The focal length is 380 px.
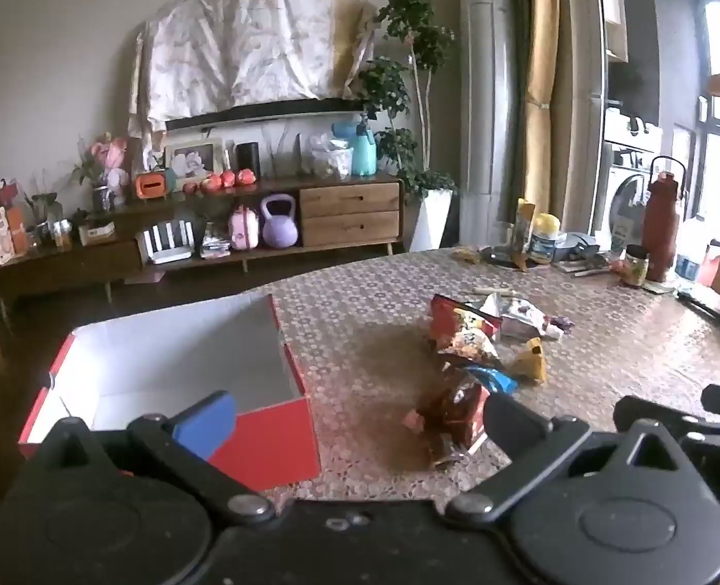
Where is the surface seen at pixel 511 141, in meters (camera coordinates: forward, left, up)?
(1.780, -0.791, 0.795)

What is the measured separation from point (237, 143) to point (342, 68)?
0.689 metres

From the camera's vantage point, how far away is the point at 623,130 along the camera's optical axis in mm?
1633

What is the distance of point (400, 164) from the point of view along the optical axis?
1.941m

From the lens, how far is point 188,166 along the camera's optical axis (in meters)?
1.858

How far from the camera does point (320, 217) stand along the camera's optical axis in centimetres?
182.7

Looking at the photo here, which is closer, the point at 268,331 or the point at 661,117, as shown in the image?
the point at 268,331

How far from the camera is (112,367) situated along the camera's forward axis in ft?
1.371

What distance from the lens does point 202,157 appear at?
186.1 cm

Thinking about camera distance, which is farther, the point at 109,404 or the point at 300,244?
the point at 300,244

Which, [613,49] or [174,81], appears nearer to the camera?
[174,81]

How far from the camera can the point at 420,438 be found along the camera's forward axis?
1.249 feet

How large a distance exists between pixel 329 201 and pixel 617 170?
1598 millimetres

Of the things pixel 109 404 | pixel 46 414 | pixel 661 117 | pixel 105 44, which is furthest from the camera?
pixel 661 117

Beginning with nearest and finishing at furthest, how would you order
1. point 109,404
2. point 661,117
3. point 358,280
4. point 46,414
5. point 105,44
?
point 46,414, point 109,404, point 358,280, point 105,44, point 661,117

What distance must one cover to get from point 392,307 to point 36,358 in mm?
1711

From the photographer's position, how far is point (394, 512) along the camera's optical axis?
0.194ft

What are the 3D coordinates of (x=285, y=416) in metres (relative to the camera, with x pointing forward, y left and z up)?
(0.286, 0.059, -0.097)

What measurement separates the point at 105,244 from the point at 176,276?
18.39 inches

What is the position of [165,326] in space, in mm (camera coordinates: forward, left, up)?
(430, 242, -40)

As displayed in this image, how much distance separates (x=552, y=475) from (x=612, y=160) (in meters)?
2.179

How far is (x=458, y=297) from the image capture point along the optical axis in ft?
2.212

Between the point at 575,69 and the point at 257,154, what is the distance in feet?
5.581
